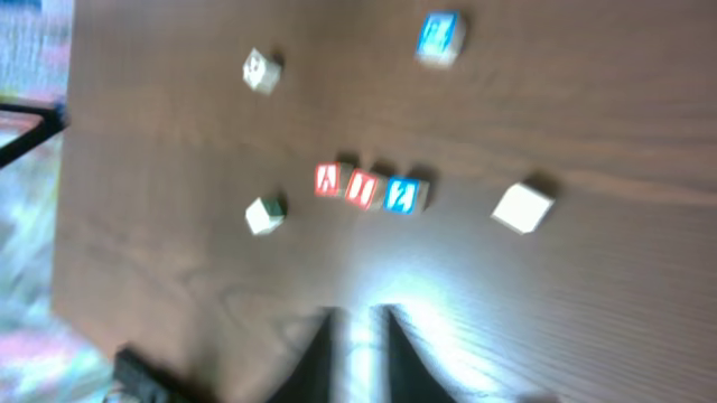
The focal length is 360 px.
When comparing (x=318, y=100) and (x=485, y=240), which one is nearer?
(x=485, y=240)

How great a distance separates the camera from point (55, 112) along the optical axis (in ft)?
0.832

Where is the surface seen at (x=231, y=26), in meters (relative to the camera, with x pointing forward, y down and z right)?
(0.506, -0.243, -0.173)

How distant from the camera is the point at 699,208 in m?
0.251

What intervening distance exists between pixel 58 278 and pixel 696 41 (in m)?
1.127

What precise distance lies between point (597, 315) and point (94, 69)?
2.990 feet

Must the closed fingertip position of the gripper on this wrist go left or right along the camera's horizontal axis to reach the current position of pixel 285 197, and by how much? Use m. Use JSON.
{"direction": "left", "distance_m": 0.087}

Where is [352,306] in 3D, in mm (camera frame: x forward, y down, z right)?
(404, 118, -3)

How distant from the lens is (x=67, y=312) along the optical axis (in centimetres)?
80.7

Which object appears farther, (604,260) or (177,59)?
(177,59)

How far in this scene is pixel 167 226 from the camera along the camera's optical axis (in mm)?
591

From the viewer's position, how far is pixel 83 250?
0.758m

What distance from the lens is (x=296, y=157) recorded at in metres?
0.445

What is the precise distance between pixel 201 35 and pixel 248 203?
27.2 cm

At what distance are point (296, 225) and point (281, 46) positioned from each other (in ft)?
0.742

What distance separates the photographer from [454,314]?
1.127ft

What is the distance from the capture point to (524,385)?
0.311 metres

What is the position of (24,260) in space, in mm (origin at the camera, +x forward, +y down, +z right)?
(954, 160, -877)

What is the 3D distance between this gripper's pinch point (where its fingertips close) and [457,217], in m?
0.266

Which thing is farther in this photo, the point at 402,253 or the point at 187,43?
the point at 187,43

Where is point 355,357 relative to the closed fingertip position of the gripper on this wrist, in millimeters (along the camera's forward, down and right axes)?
(307, 140, 1)

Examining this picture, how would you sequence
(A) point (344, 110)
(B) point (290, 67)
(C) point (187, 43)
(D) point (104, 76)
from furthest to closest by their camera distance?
(D) point (104, 76) > (C) point (187, 43) > (B) point (290, 67) > (A) point (344, 110)

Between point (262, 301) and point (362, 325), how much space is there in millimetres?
153

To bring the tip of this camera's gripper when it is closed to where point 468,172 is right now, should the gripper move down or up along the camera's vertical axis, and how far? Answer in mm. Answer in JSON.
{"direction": "up", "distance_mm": 60}

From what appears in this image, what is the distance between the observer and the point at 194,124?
1.811 feet

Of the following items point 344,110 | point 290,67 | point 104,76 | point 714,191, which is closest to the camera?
point 714,191

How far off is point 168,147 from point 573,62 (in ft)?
1.852
